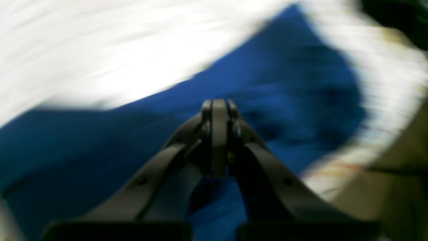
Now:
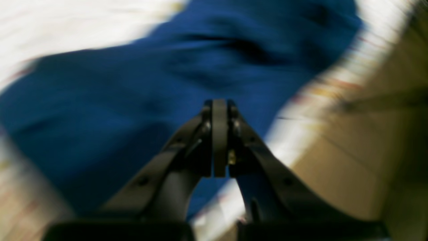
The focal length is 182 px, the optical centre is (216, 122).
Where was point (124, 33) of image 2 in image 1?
[99, 97]
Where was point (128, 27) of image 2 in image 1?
[104, 90]
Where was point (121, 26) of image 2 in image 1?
[97, 88]
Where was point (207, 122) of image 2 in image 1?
on the gripper
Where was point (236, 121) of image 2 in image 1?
on the gripper
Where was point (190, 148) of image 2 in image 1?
on the gripper
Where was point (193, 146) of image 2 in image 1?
on the gripper
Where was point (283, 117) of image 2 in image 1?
hidden
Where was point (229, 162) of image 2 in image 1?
on the gripper
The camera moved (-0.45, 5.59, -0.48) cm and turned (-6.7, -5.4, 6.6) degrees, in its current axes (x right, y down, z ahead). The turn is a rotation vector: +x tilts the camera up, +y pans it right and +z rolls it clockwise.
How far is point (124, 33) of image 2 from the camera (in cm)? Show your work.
Match in image 1: (99, 97)
Lens distortion: small
Corrected for the turn = (99, 97) rotated by (6.7, 5.4, -6.6) degrees = (117, 89)
Parallax in y = 89 - 33 = 56 px
Pixels from centre = 89 - 122 = -33 px
Depth = (focal length * move down - pixels from centre * move ahead) / parallax = (182 * 5.59 - (-33) * (-0.48)) / 56 = (1017.38 - 15.84) / 56 = 1001.54 / 56 = 17.9 cm
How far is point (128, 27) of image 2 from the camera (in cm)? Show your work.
Match in image 1: (104, 90)
Lens distortion: small
Corrected for the turn = (104, 90) rotated by (6.7, 5.4, -6.6) degrees = (120, 82)
Parallax in y = 82 - 27 = 55 px
Pixels from centre = 82 - 122 = -40 px
Depth = (focal length * move down - pixels from centre * move ahead) / parallax = (182 * 5.59 - (-40) * (-0.48)) / 55 = (1017.38 - 19.2) / 55 = 998.18 / 55 = 18.1 cm
